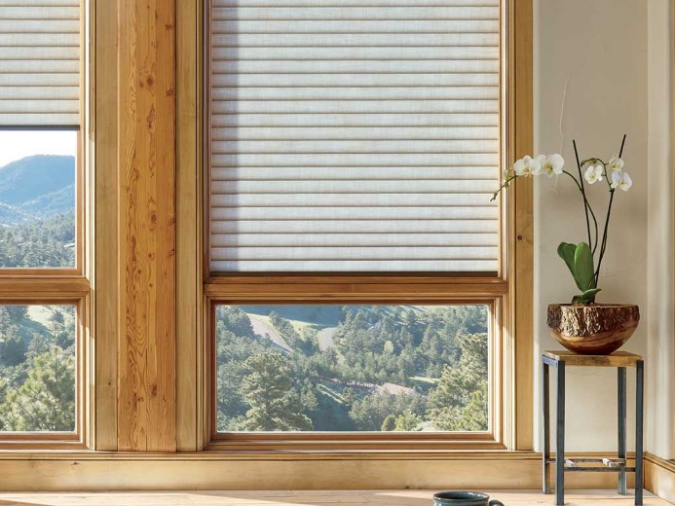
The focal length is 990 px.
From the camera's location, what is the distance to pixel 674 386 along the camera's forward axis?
368 cm

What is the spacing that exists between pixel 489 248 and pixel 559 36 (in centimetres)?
83

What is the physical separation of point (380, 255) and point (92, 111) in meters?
1.21

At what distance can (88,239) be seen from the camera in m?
3.67

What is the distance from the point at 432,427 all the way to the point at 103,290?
137cm

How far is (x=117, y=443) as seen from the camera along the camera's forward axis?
3663 mm

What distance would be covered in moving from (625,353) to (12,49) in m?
2.49

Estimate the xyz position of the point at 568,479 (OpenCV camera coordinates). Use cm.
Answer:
(86, 85, 380)

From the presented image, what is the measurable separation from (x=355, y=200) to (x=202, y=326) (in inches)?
29.5

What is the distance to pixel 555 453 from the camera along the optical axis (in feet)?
12.2

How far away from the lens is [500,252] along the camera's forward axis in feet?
12.6

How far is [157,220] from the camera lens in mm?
3630

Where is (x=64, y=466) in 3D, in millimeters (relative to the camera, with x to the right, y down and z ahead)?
(-1013, 795, 3631)

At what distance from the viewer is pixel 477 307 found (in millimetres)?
3884

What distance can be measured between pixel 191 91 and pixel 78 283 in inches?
32.8

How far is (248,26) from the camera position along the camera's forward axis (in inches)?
147

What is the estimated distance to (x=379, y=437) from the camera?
12.7ft

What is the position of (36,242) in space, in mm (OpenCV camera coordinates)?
(-1151, -39, 3731)
